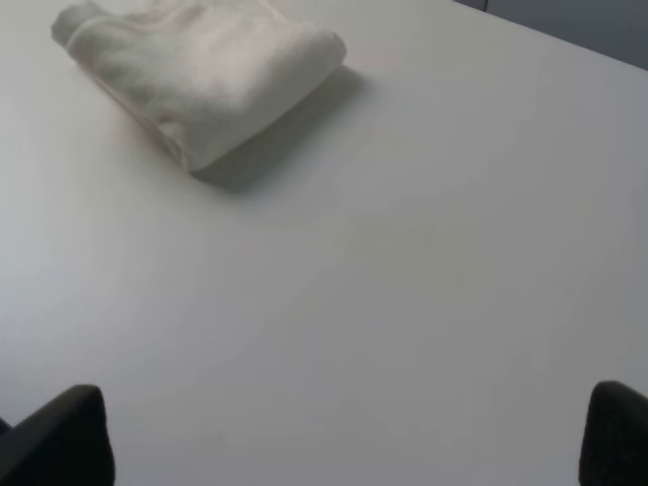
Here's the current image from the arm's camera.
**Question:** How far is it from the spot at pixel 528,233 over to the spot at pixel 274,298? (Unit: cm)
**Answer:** 19.4cm.

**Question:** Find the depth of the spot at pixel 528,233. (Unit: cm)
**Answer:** 45.8cm.

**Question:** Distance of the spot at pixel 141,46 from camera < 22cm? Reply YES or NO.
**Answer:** NO.

